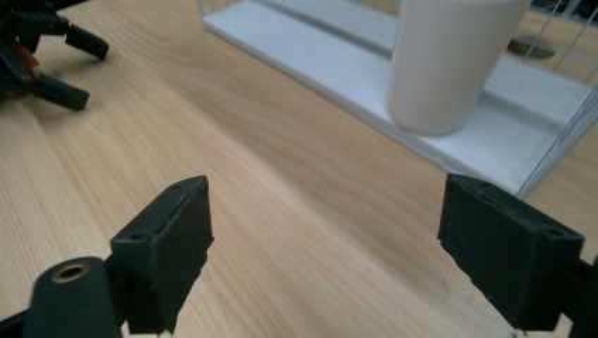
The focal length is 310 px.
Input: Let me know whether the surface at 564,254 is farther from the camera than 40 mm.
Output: yes
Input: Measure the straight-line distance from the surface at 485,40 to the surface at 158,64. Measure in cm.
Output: 32.7 cm
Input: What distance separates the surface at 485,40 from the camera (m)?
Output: Maybe 0.174 m.
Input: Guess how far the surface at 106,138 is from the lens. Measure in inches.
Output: Roughly 11.0 in from the viewpoint.
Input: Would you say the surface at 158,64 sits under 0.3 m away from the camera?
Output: no
